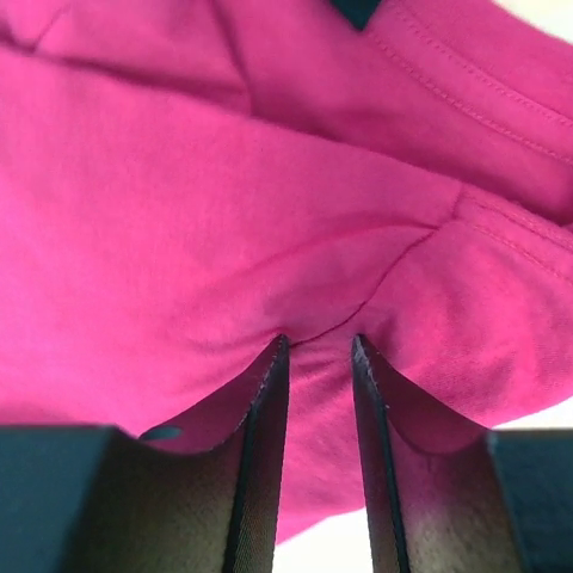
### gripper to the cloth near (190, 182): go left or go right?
I'd say left.

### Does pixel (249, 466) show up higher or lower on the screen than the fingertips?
Pixel (249, 466) is lower in the picture.

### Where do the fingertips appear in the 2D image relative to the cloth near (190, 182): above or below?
In the 2D image, the fingertips are below the cloth near (190, 182).

